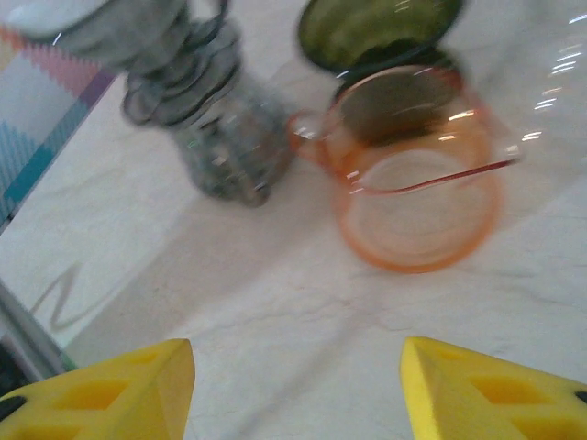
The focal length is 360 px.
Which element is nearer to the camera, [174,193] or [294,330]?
[294,330]

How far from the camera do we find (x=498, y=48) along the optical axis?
0.884ft

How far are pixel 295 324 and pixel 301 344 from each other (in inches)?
0.54

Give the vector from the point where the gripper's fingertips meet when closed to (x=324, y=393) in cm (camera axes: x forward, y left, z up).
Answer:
(12.4, -2.0, -6.9)

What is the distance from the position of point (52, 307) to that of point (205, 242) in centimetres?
17.6

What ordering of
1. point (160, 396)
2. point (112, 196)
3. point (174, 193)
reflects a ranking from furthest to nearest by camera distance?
point (112, 196)
point (174, 193)
point (160, 396)

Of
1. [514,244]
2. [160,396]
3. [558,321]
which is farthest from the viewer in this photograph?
[514,244]

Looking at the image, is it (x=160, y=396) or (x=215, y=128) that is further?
(x=215, y=128)

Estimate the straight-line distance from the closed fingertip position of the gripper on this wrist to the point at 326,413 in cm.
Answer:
14.4

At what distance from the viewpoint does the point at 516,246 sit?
0.21m

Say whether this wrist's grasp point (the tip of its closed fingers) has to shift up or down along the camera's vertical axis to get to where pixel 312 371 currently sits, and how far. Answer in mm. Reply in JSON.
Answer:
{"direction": "down", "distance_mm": 59}

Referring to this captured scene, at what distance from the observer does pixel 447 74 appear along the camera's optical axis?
7.61 inches

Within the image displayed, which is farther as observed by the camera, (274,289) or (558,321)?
(274,289)

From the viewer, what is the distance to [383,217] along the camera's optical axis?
0.818 ft

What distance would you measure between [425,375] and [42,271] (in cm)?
41.4

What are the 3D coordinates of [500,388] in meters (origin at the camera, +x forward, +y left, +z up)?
(0.071, -0.042, -0.033)

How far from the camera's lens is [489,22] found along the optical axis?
0.28 m

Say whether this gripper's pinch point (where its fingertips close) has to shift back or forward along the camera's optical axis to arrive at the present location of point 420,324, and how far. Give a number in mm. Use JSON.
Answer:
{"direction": "forward", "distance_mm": 119}

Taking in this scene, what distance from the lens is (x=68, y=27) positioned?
16.4 cm

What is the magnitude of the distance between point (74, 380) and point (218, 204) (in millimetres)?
250

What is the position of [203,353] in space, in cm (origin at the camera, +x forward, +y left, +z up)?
(26.0, 6.2, -9.6)

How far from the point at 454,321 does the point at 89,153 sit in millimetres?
429

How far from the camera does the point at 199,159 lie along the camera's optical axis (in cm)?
24.6

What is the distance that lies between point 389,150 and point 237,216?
0.13 m

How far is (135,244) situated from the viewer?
33.6 centimetres

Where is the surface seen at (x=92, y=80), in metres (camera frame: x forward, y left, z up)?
(0.540, 0.298, 0.213)

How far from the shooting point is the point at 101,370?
0.07 meters
